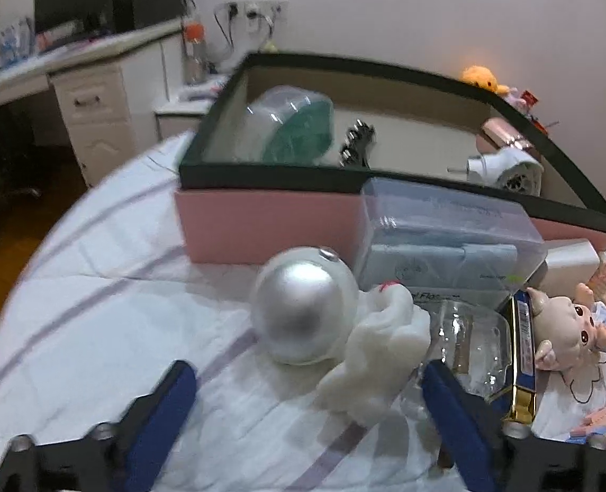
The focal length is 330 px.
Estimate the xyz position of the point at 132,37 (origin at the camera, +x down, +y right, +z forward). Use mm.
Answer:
(-629, -499, 720)

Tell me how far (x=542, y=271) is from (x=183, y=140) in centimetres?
28.1

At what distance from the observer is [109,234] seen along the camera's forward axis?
6.84 inches

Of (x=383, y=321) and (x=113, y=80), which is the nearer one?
(x=383, y=321)

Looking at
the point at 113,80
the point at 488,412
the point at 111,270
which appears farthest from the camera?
the point at 113,80

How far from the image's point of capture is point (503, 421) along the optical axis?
0.07 metres

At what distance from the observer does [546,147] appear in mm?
225

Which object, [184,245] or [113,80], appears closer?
[184,245]

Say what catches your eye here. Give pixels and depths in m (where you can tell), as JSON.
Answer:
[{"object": "clear glass jar", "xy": [469, 345]}, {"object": "clear plastic case", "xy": [448, 239]}, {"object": "silver domed helmet", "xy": [305, 313], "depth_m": 0.113}, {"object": "sheet", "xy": [262, 483], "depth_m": 0.093}]

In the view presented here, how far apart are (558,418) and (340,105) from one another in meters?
0.33

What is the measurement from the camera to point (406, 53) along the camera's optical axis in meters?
1.05

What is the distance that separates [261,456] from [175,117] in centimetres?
110.6

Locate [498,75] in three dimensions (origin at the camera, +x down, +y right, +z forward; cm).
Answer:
(-70.9, 77.9, 101.4)

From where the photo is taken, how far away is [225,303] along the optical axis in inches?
5.84

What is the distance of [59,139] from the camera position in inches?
59.66

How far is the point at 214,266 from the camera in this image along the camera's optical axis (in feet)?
0.54

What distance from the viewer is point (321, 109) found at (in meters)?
0.20

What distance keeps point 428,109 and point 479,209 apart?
251mm
